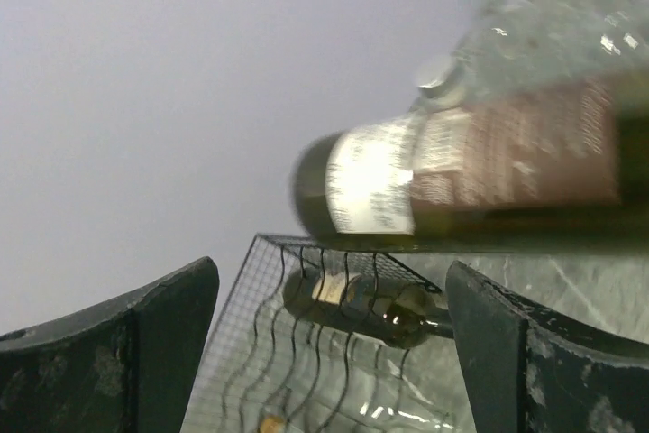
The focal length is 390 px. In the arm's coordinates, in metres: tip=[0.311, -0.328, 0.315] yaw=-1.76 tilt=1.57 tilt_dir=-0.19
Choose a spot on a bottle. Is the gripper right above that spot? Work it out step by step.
Bottle: at (580, 166)
Where the gripper would land: (553, 416)
Error right in the image ~ 0.089 m
Error up in the image ~ 0.017 m
Image right, in the arm's axes = (cos(yaw), sin(yaw)) = (cos(-1.76), sin(-1.76)) = (-0.188, -0.982)
Image up, in the arm's axes = (-sin(yaw), cos(yaw)) = (0.982, -0.188)
Move = error right * image right + error up * image up = 0.089 * (-0.188, -0.982) + 0.017 * (0.982, -0.188) = (0.000, -0.091) m
New position = tip + move = (0.311, -0.328) + (0.000, -0.091) = (0.311, -0.419) m
Distance to move = sqrt(0.000**2 + (-0.091)**2) = 0.091 m
Lined up (within 0.02 m)? 0.091 >= 0.02, so no
